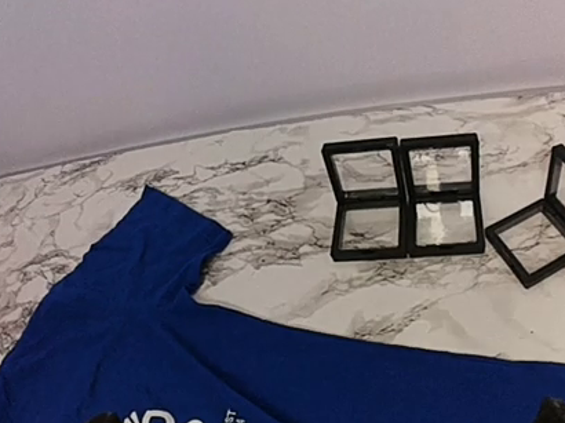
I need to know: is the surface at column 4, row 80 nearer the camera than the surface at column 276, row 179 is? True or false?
False
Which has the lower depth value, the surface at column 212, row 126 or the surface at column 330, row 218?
The surface at column 330, row 218
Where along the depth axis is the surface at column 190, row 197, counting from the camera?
565 mm
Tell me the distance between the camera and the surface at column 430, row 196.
439 mm
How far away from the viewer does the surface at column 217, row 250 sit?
486 mm
